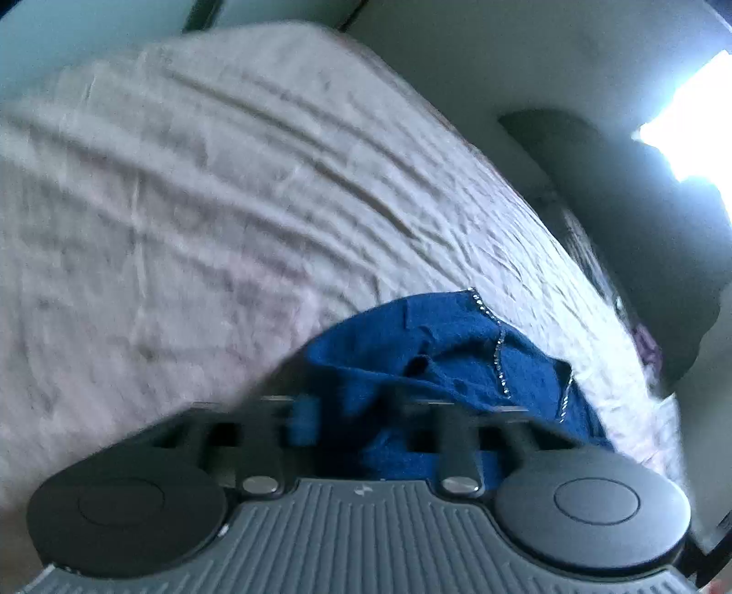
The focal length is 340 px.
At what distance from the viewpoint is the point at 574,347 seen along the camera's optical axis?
0.420 m

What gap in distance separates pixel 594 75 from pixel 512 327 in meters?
1.320

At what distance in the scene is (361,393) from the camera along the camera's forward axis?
0.142 meters

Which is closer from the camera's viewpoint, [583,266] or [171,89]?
[171,89]

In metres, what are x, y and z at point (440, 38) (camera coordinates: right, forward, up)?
(0.309, 0.989, 1.040)

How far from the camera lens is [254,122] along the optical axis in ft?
0.721

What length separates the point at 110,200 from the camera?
0.131m

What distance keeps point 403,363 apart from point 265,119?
207 millimetres

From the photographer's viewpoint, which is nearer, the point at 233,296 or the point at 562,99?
the point at 233,296

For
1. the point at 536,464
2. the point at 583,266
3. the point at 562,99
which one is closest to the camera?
the point at 536,464

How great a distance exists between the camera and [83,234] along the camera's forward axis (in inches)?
4.63

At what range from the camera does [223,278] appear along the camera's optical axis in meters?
0.158

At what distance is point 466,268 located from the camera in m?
0.310

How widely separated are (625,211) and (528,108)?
63.8 centimetres

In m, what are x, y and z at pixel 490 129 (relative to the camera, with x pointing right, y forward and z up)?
(0.526, 1.183, 0.724)

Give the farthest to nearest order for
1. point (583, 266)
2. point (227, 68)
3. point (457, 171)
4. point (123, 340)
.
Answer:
1. point (583, 266)
2. point (457, 171)
3. point (227, 68)
4. point (123, 340)

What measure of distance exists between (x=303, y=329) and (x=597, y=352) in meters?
0.558

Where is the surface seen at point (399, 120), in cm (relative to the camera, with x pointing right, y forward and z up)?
(4.9, 39.2, 24.1)

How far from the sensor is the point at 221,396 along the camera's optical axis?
13.4 centimetres

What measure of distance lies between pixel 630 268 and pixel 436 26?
55.44 inches

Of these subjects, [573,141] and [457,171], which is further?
[573,141]

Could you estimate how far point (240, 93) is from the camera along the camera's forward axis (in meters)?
0.227

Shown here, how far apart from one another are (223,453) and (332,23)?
1.444 meters
